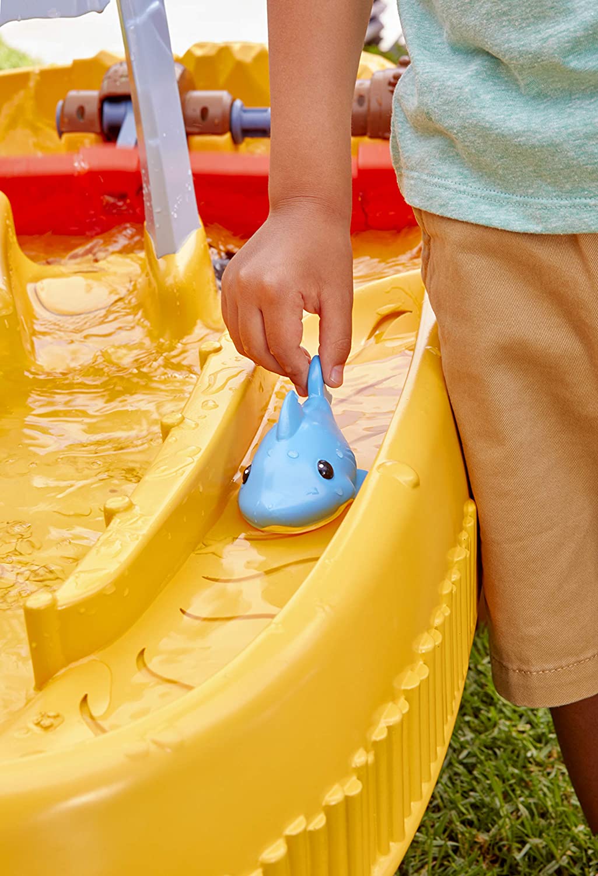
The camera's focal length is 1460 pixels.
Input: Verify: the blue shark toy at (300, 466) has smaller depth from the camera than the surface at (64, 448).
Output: yes
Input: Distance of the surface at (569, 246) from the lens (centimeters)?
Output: about 66.9 centimeters
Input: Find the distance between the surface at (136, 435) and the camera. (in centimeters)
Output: about 96.3 centimeters
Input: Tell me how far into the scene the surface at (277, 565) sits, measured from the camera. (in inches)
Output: about 28.2 inches
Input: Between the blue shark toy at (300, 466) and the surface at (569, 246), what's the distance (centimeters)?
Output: about 17.3 centimeters
